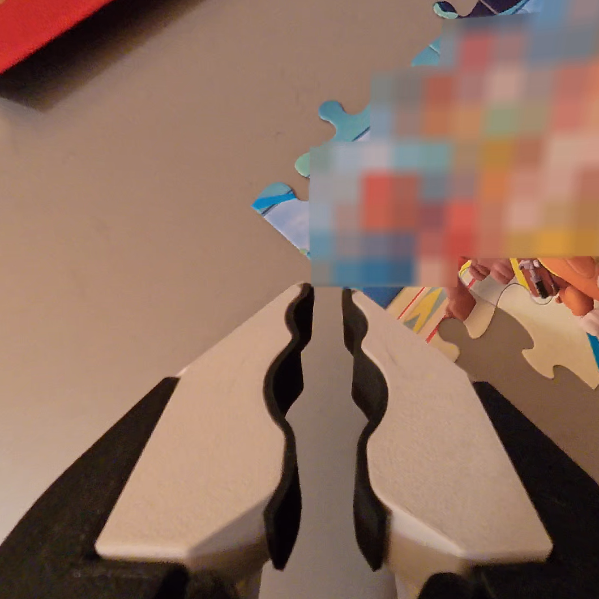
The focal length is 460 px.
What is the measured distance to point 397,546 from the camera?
66mm

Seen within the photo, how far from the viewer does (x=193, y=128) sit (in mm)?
239

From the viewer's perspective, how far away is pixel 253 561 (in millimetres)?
68

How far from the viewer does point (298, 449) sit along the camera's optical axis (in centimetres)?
19.1

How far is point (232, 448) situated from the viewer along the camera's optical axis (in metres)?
0.08

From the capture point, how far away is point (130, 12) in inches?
10.18

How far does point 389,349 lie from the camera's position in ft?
0.34

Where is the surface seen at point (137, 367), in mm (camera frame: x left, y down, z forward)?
(68, 32, 203)

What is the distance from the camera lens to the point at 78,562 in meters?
0.06

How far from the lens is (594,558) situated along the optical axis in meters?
0.06
